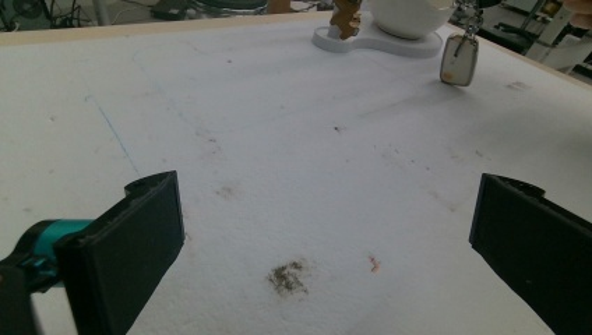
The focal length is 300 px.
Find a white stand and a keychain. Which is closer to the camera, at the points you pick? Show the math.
White stand: pixel (422, 48), depth ≈ 45.7 cm
Keychain: pixel (461, 49), depth ≈ 37.0 cm
Comparison: 37.0 < 45.7
Closer to the camera: keychain
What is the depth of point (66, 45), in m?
0.311
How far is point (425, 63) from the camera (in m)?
0.450
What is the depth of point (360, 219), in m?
0.210
